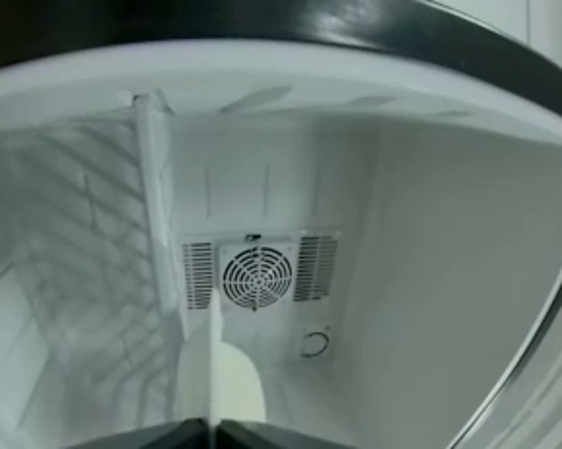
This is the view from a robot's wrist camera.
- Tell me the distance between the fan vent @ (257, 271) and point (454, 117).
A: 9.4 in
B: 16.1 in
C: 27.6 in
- A: 9.4 in
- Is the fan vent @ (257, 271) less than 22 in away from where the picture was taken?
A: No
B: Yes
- B: Yes
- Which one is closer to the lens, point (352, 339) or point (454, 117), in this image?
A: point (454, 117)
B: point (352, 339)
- A: point (454, 117)
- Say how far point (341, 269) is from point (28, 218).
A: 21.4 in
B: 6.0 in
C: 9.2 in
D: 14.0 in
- D: 14.0 in
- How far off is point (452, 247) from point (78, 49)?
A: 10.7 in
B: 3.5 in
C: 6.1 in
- A: 10.7 in
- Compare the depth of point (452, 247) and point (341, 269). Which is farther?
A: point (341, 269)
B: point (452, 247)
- A: point (341, 269)
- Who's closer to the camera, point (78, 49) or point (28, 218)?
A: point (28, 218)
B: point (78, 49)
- B: point (78, 49)
